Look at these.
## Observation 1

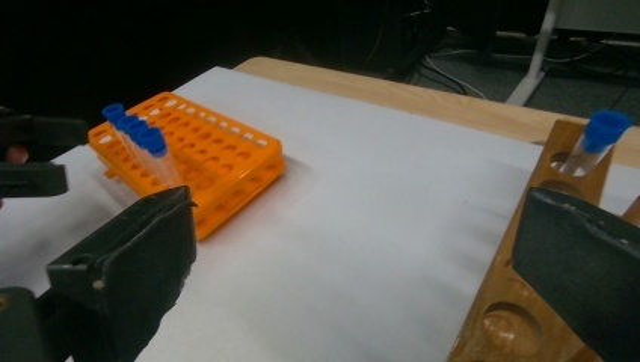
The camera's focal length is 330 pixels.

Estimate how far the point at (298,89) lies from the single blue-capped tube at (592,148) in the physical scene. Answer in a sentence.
From the single blue-capped tube at (592,148) to the point at (298,89) it is 39.2 centimeters.
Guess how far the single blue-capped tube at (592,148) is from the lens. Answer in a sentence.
The scene depth at the single blue-capped tube at (592,148) is 17.6 centimeters.
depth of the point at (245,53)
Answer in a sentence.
Seen from the camera, the point at (245,53) lies at a depth of 149.0 centimeters.
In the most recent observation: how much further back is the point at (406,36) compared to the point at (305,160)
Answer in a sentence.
Along the optical axis, the point at (406,36) is offset behind the point at (305,160) by 127.2 centimeters.
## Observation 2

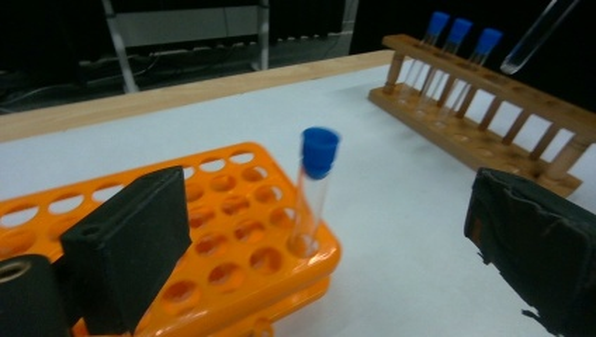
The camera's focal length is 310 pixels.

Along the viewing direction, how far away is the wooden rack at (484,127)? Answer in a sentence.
Relative to the camera, the wooden rack at (484,127) sits at a depth of 35.1 centimeters.
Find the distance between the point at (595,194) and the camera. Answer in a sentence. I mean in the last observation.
The estimated depth of the point at (595,194) from the camera is 30.8 centimeters.
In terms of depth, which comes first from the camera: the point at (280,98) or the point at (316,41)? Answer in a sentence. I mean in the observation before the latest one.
Looking at the point at (280,98) and the point at (316,41), the camera sits closer to the point at (280,98).
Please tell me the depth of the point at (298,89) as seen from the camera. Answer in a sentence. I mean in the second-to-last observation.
From the look of it, the point at (298,89) is 50.2 centimeters from the camera.
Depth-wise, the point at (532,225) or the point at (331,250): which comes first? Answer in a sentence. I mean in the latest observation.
Comparing the point at (532,225) and the point at (331,250), the smaller distance from the camera belongs to the point at (532,225).
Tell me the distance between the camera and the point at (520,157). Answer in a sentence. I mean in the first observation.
The depth of the point at (520,157) is 32.6 centimeters.
